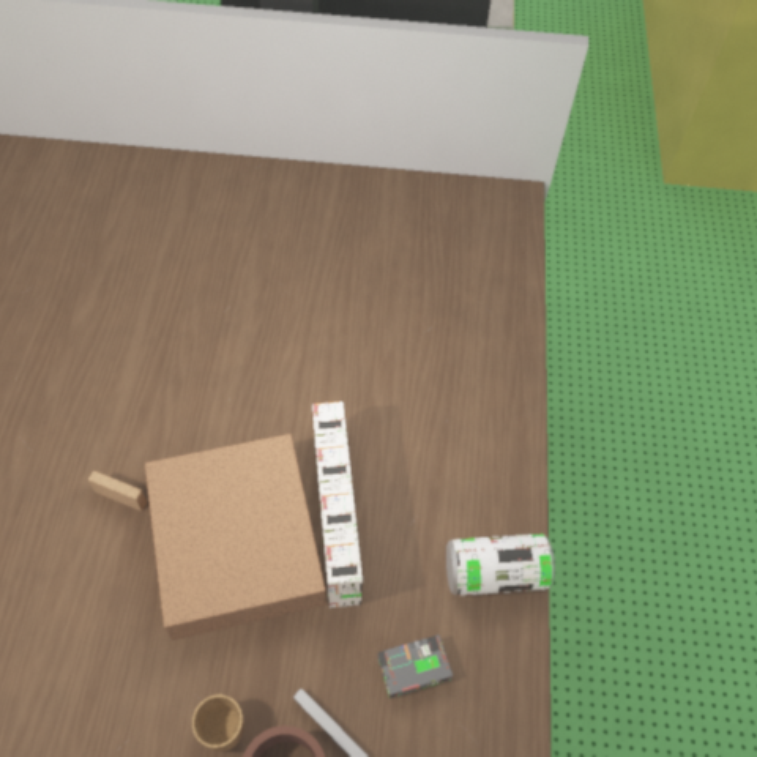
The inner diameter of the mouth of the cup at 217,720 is 5.0 centimeters.
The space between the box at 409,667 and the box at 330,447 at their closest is 6.6 centimeters.
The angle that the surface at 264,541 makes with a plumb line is 90 deg.
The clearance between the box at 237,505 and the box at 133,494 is 1.0 centimeters.
